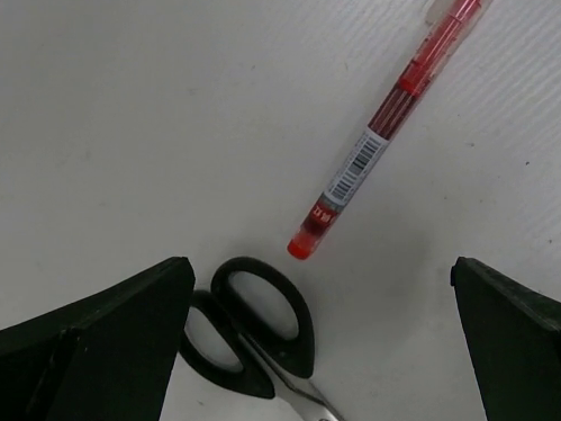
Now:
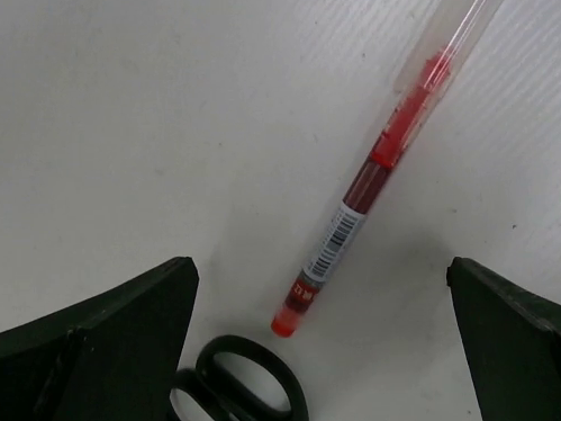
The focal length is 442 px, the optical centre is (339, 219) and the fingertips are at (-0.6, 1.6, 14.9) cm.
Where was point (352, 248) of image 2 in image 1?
[371, 175]
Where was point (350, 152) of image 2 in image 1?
[377, 82]
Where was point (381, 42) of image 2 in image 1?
out of view
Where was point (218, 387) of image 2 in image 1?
[231, 307]
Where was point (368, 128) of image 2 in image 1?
[397, 59]
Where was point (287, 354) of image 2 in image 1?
[299, 277]
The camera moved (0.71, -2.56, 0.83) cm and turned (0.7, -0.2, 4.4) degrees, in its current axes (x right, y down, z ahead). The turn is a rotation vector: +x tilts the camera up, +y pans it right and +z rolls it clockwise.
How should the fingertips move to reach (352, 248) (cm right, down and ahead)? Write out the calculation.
Same point in image 1: (371, 175)
Lens distortion: small
Without the rotation = (371, 175) rotated by (-0.7, 0.2, -4.4) degrees = (369, 178)
Disparity in y = 178 - 248 = -70 px
Pixels from centre = 178 - 219 = -41 px
Depth = (focal length · move down - pixels from centre · move ahead) / disparity = (442 · (-2.56) - (-41) · 0.83) / (-70) = (-1131.52 - (-34.03)) / (-70) = -1097.49 / (-70) = 15.7 cm
Right of the camera = (x - centre x) · depth / focal length = (352 - 339) · 15.7 / 442 = 0.5 cm
Down from the camera = (y - centre y) · depth / focal length = (248 - 219) · 15.7 / 442 = 1.0 cm
From the fingertips = (right, down, depth) - fingertips = (0.5, 1.0, 15.7) - (-0.6, 1.6, 14.9) = (1.1, -0.6, 0.8) cm
Between the fingers? maybe
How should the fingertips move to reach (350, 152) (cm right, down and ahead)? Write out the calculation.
Same point in image 1: (377, 82)
Lens distortion: small
Without the rotation = (377, 82) rotated by (-0.7, 0.2, -4.4) degrees = (368, 85)
Disparity in y = 85 - 152 = -67 px
Pixels from centre = 85 - 219 = -134 px
Depth = (focal length · move down - pixels from centre · move ahead) / disparity = (442 · (-2.56) - (-134) · 0.83) / (-67) = (-1131.52 - (-111.22)) / (-67) = -1020.3 / (-67) = 15.2 cm
Right of the camera = (x - centre x) · depth / focal length = (350 - 339) · 15.2 / 442 = 0.4 cm
Down from the camera = (y - centre y) · depth / focal length = (152 - 219) · 15.2 / 442 = -2.3 cm
From the fingertips = (right, down, depth) - fingertips = (0.4, -2.3, 15.2) - (-0.6, 1.6, 14.9) = (1.0, -3.9, 0.3) cm
Between the fingers? no
